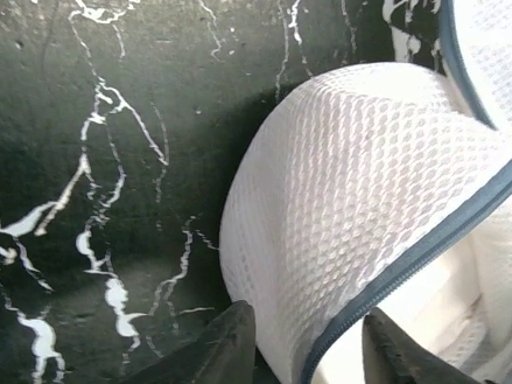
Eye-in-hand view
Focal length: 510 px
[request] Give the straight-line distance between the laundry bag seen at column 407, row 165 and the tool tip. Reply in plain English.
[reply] Right now, the laundry bag is 0.057 m from the gripper tips.
